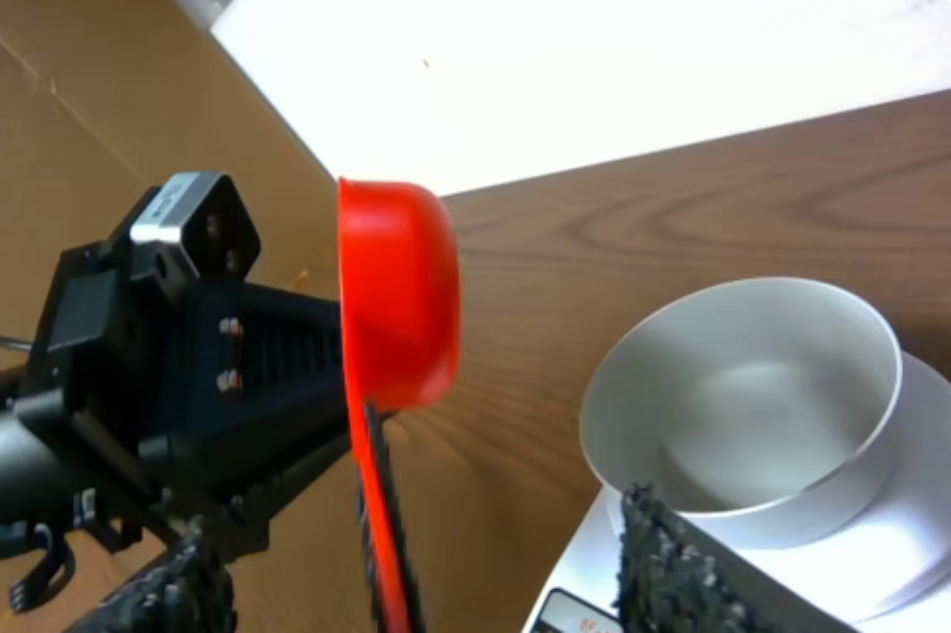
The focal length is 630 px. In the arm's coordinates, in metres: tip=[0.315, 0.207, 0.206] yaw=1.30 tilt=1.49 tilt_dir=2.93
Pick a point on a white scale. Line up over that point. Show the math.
White scale: pixel (932, 539)
Going straight down, the gripper lands at: (401, 575)
Gap right in the picture ≈ 0.097 m
Gap up in the picture ≈ 0.084 m
Picture right, in the arm's axes = (cos(yaw), sin(yaw)) = (cos(1.30), sin(1.30)) = (0.267, 0.964)
Picture up, in the arm's axes = (-sin(yaw), cos(yaw)) = (-0.964, 0.267)
Move = gap right × picture right + gap up × picture up = 0.097 × (0.267, 0.964) + 0.084 × (-0.964, 0.267) = (-0.055, 0.116) m
New position = tip + move = (0.315, 0.207) + (-0.055, 0.116) = (0.260, 0.323) m
Length of the move = √((-0.055)² + 0.116²) = 0.128 m
Lined up already (within 0.02 m)? 0.128 ≥ 0.02, so no
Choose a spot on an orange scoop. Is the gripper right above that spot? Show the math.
Orange scoop: pixel (398, 241)
Going straight down, the gripper lands at: (401, 575)
Gap right in the picture ≈ 0.014 m
Gap up in the picture ≈ 0.072 m
Picture right, in the arm's axes = (cos(yaw), sin(yaw)) = (cos(1.30), sin(1.30)) = (0.267, 0.964)
Picture up, in the arm's axes = (-sin(yaw), cos(yaw)) = (-0.964, 0.267)
Move = gap right × picture right + gap up × picture up = 0.014 × (0.267, 0.964) + 0.072 × (-0.964, 0.267) = (-0.066, 0.033) m
New position = tip + move = (0.315, 0.207) + (-0.066, 0.033) = (0.249, 0.240) m
Length of the move = √((-0.066)² + 0.033²) = 0.074 m
Lined up (within 0.02 m)? 0.074 ≥ 0.02, so no
